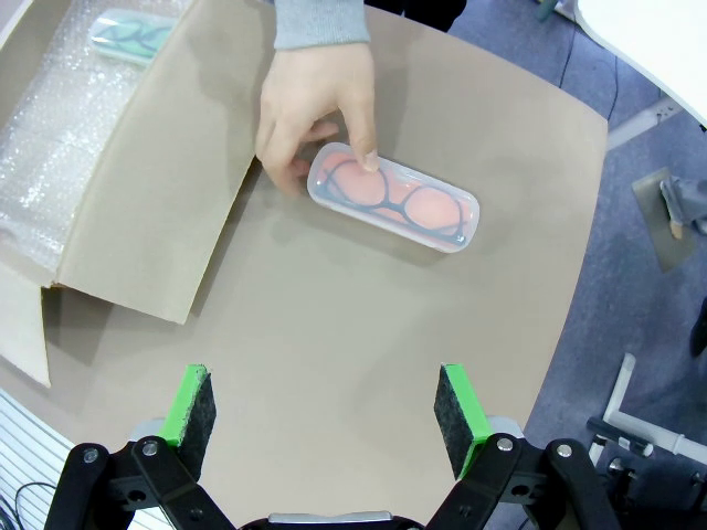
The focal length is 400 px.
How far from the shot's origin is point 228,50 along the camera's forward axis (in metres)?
0.317

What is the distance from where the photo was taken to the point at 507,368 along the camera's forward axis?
37.9cm

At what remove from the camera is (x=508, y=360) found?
38.0 centimetres

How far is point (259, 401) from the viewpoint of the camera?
367 mm

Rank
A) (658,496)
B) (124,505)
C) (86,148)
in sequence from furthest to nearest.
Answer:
(658,496)
(86,148)
(124,505)

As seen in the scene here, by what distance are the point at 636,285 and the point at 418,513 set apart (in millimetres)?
1439

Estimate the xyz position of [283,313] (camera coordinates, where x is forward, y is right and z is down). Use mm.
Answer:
(372, -67, 38)

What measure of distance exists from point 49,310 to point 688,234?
2.112 m

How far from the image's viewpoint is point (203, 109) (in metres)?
0.317

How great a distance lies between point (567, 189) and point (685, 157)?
5.642 ft

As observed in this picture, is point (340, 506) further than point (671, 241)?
No

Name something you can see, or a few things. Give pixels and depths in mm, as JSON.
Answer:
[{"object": "pink case", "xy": [394, 207], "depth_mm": 360}]

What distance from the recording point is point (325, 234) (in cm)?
37.8

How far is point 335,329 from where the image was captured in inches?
14.70

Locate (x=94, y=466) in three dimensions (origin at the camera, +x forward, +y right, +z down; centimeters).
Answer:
(8.1, -6.9, 5.1)

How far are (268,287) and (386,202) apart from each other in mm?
135

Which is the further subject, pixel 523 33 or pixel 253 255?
pixel 523 33

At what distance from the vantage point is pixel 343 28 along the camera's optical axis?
0.861 feet
